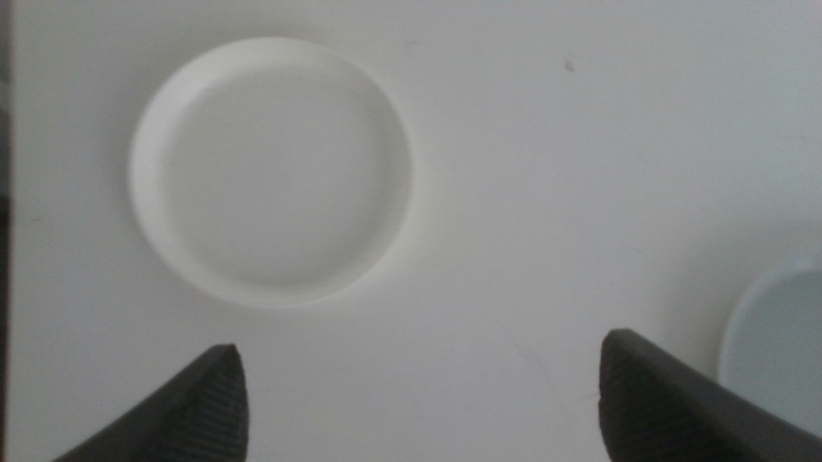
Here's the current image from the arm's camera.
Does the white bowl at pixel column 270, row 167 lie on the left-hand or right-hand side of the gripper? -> left
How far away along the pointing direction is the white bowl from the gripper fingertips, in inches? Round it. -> 11 in
